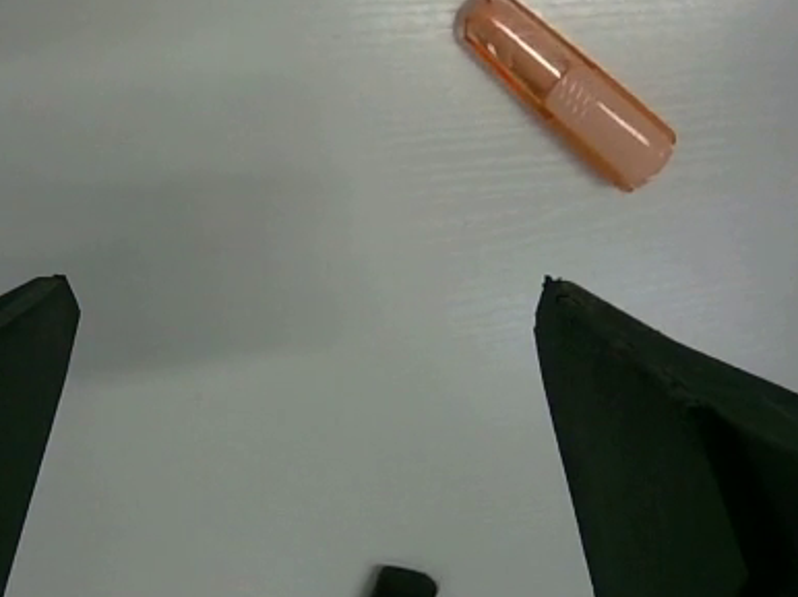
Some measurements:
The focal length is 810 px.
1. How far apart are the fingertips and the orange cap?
roughly 160 mm
